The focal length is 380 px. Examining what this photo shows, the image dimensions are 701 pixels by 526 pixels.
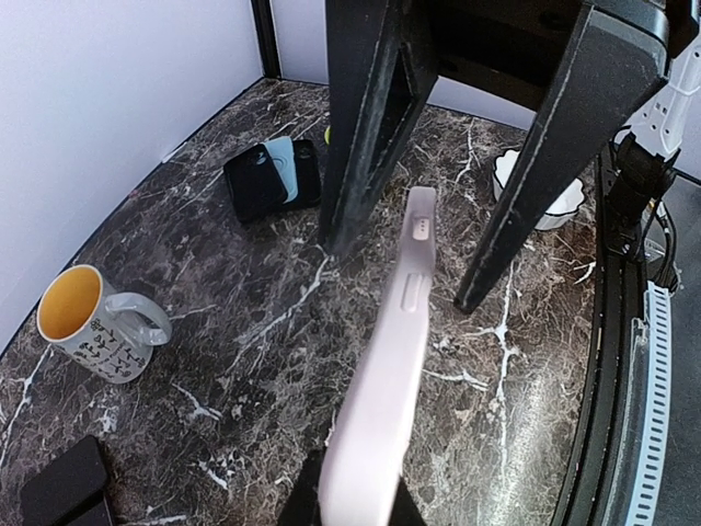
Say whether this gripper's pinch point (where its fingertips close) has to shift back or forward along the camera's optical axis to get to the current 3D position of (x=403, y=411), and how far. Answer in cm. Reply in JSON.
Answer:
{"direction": "back", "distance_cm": 3.1}

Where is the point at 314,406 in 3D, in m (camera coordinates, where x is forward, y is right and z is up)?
(0.351, -0.026, -0.139)

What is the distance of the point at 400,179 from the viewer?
1.754 feet

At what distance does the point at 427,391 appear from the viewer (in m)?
0.350

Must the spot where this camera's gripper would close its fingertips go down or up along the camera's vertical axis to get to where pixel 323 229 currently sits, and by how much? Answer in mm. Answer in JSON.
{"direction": "up", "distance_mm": 63}

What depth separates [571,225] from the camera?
46.4cm

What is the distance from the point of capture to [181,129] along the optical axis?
64.9 centimetres

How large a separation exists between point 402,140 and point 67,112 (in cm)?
55.2

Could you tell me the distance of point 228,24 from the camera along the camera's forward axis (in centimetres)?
64.5

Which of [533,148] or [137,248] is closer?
[533,148]

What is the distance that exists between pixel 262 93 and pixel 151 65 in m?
0.256

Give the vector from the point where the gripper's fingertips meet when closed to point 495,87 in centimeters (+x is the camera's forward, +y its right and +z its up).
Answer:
(2.4, 5.2, 11.7)

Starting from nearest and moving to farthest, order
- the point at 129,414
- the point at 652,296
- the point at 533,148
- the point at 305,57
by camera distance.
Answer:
the point at 533,148
the point at 129,414
the point at 652,296
the point at 305,57

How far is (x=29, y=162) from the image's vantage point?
0.389 metres

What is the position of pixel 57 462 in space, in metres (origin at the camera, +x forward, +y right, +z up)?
(0.298, -0.320, -0.224)

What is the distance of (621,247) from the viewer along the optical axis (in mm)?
425

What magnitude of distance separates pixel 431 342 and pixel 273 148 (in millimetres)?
377

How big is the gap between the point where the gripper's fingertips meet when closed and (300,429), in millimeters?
269

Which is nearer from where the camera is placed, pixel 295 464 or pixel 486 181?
pixel 295 464

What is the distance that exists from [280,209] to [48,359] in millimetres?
388

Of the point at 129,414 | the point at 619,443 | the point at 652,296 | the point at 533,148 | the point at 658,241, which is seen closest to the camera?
the point at 533,148

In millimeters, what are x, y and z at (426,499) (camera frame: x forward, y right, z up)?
(289, 77, -212)

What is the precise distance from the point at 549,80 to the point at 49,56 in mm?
584

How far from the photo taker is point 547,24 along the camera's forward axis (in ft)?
0.227

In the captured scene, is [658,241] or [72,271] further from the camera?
[658,241]

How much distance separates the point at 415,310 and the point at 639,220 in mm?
562

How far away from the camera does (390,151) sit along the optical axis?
11.4 centimetres
